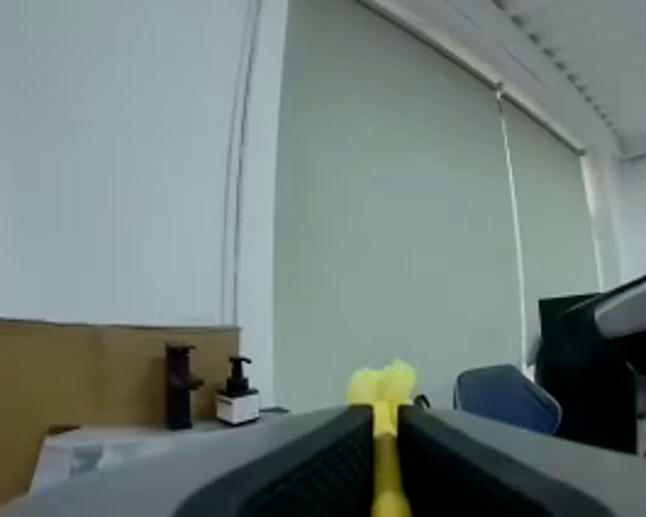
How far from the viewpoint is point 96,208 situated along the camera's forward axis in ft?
2.57

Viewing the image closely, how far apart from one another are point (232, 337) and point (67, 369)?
0.36 metres

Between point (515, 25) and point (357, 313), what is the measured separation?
240.7 centimetres

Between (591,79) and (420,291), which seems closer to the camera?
(420,291)

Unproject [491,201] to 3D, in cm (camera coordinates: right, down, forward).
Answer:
(103.6, -35.0, 209.4)

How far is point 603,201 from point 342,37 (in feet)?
11.03

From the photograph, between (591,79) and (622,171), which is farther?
(622,171)

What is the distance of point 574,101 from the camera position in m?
2.73

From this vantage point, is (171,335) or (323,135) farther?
(323,135)

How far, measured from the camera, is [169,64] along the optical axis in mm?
914

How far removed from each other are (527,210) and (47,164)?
8.730 feet

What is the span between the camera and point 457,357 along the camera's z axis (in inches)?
67.30

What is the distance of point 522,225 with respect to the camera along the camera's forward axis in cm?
229.6

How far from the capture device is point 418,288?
1616 millimetres

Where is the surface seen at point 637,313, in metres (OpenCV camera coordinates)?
(0.198, 0.039, 0.183)

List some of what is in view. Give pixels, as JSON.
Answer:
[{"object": "brush", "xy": [386, 501]}]

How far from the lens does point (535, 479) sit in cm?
6.1

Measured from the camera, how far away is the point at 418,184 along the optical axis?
1715 millimetres
